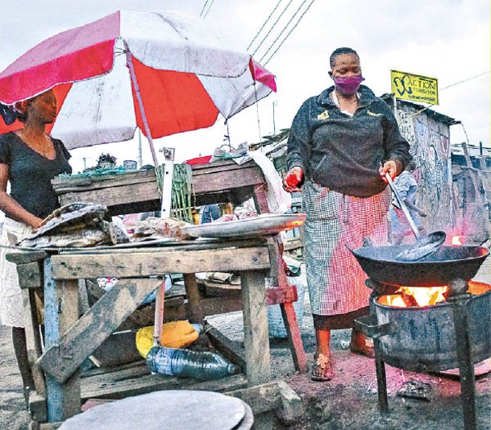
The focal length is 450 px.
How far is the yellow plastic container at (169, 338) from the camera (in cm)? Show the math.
Edges: (135, 345), (202, 326)
True size ≈ 44.4 cm
Size in pixels = √((202 − 135)² + (345 − 326)²) = 70 px
Distance = focal length × true size / size in pixels = 450 × 44.4 / 70 = 285.4 cm
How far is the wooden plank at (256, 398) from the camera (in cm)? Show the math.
Edges: (225, 394), (277, 382)
True size ≈ 25.2 cm
Size in pixels = √((277 − 225)² + (394 − 382)²) = 53 px
Distance = focal length × true size / size in pixels = 450 × 25.2 / 53 = 214.0 cm
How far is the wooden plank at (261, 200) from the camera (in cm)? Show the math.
Edges: (258, 183), (262, 213)
True size ≈ 24.6 cm
Size in pixels = √((262 − 258)² + (213 − 183)²) = 30 px
Distance = focal length × true size / size in pixels = 450 × 24.6 / 30 = 369.0 cm
